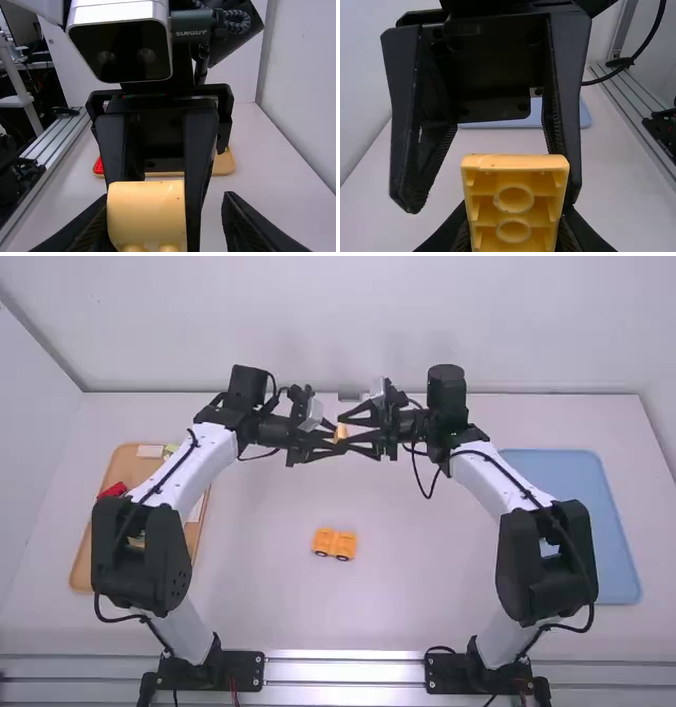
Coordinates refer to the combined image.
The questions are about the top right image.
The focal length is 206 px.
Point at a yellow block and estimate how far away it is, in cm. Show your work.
Pixel: (514, 201)
Opposite edges: (465, 202), (563, 202)
Size in the image = 563 − 465 = 98 px
Real size ≈ 3.2 cm
Depth = focal length × real size / size in the image = 206 × 3.2 / 98 = 6.7 cm
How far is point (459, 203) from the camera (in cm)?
38.4
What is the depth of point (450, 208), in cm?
37.6
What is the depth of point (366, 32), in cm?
50.6
